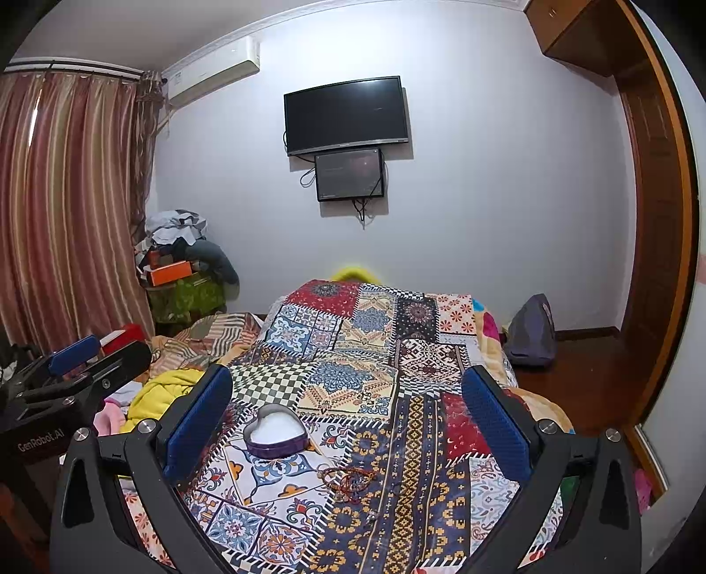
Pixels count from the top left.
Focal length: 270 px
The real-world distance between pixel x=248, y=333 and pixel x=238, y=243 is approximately 0.90 m.
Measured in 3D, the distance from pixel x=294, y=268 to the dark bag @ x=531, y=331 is 1.55 m.
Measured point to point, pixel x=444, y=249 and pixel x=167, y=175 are 2.24 m apart.
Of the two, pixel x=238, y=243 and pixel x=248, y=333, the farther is pixel x=238, y=243.
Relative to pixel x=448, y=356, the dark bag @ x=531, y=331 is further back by 0.56 m.
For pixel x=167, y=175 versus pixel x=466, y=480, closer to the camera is pixel x=466, y=480.
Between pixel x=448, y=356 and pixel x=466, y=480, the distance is 0.51 m.
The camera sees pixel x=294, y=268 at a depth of 1.81 m.
